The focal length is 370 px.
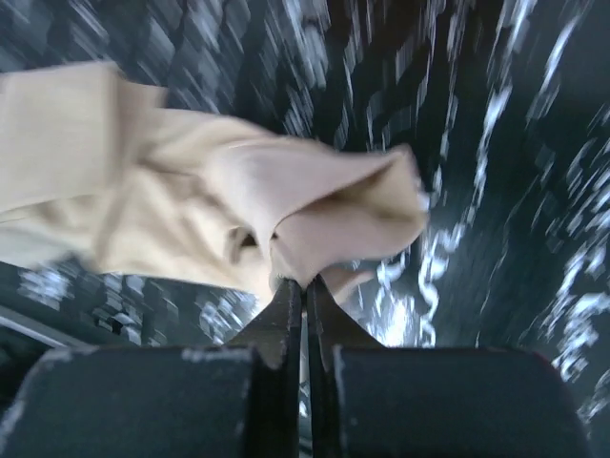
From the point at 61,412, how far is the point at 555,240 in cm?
40.0

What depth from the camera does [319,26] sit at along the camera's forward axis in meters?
0.391

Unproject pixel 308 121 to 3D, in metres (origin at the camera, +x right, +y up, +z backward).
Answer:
(-0.001, 0.119, -0.399)

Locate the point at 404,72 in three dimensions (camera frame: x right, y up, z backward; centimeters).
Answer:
(9.6, 16.0, -37.1)

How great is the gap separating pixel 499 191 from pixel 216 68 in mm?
331

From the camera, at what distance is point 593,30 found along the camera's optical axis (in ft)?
1.076

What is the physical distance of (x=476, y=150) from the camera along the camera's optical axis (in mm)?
357

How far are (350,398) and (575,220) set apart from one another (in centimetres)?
38.9

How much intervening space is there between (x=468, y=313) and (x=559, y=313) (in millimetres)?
79

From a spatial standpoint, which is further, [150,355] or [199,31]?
[199,31]

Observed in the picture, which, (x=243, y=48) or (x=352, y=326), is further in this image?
(x=243, y=48)

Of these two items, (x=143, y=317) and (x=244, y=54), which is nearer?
(x=244, y=54)

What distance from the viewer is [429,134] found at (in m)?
0.368

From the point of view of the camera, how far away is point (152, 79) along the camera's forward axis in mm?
446

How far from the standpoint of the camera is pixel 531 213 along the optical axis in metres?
0.347

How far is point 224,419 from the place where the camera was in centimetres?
3.1

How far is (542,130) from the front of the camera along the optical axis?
0.342 m
